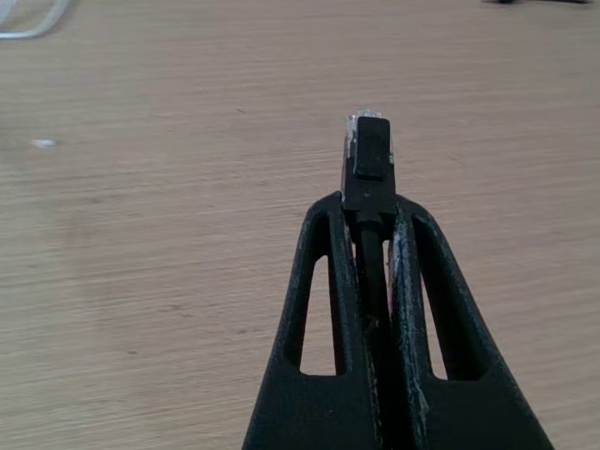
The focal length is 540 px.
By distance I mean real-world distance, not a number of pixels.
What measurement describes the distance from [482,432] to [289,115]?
316 millimetres

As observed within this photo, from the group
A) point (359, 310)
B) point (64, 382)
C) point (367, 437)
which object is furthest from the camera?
point (64, 382)

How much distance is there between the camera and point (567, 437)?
275mm

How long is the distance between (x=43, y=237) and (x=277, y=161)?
5.58 inches

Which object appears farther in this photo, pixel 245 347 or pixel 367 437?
pixel 245 347

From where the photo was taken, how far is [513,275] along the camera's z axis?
32.3cm

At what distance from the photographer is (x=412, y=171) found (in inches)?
14.02

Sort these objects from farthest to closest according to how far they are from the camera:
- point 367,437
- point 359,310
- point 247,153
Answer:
point 247,153 → point 359,310 → point 367,437

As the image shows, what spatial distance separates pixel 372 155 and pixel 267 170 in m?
0.223

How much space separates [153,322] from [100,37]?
218 mm

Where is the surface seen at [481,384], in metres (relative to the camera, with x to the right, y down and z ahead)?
(0.027, 0.024, 0.079)

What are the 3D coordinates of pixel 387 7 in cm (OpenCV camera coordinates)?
(7.0, -17.5, 44.1)

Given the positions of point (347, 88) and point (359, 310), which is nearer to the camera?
point (359, 310)

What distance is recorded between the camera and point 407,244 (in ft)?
0.340

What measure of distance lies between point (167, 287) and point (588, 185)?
0.284m

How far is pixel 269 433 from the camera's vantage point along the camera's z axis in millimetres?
72

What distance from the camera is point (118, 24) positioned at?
39.8cm

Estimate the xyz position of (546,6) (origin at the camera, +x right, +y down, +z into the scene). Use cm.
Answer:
(21.3, -18.9, 46.7)

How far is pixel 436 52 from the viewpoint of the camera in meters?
0.420

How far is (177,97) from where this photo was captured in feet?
1.207

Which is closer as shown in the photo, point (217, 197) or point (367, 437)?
point (367, 437)

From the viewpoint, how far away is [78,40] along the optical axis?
1.264 ft

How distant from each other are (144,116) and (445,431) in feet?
1.063
